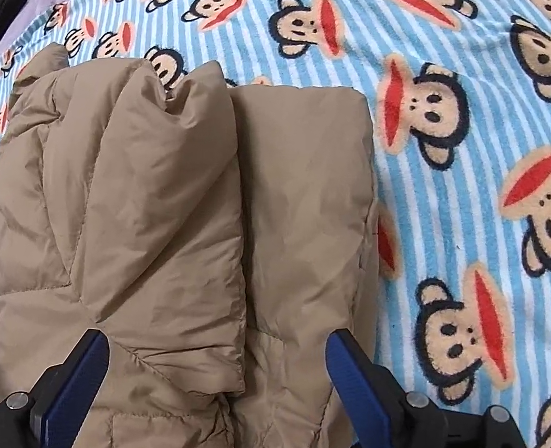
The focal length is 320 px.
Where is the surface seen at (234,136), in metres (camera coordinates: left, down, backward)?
(0.017, -0.038, -0.138)

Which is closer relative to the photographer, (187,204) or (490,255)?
(187,204)

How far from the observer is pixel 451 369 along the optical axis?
0.166 m

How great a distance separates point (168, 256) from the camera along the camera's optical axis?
135mm

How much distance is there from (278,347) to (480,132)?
18.5cm

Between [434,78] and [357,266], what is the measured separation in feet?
0.518

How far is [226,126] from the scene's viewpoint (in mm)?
133

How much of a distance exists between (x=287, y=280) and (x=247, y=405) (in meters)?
0.071

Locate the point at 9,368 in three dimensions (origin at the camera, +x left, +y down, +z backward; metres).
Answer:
(0.162, 0.089, -0.135)

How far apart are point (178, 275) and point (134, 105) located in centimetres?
7.8

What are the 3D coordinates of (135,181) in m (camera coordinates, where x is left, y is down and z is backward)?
(0.057, -0.018, -0.124)

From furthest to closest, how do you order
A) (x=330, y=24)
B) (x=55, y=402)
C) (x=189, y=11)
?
(x=189, y=11) → (x=330, y=24) → (x=55, y=402)

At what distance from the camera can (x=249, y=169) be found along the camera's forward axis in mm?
153

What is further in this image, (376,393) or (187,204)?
(187,204)

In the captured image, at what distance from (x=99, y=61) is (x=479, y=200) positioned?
246mm

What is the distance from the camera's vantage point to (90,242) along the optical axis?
0.437 feet

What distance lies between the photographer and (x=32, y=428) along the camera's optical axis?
5.1 centimetres

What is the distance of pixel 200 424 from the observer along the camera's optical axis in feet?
0.435

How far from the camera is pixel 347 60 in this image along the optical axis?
0.231m

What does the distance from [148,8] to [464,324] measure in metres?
0.470

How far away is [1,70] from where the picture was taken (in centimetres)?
40.4

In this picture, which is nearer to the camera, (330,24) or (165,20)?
(330,24)

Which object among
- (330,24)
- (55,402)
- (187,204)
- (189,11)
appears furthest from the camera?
(189,11)
